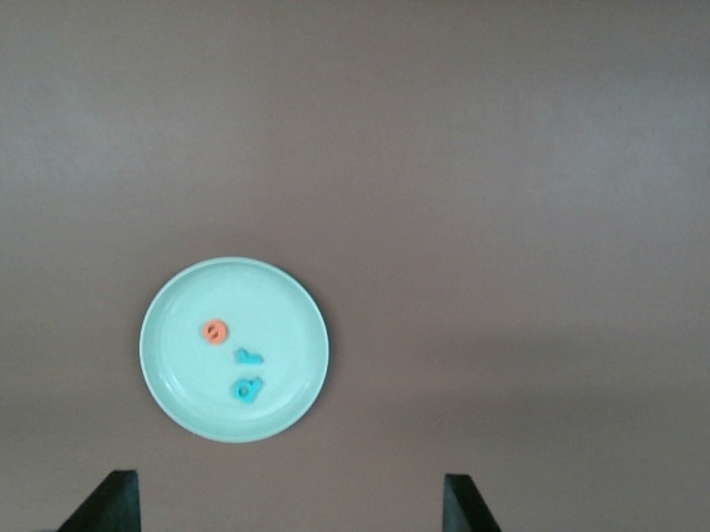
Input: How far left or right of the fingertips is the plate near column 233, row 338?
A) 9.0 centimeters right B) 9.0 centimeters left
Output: B)
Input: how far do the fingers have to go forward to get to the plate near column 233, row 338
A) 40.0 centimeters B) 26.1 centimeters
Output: A)
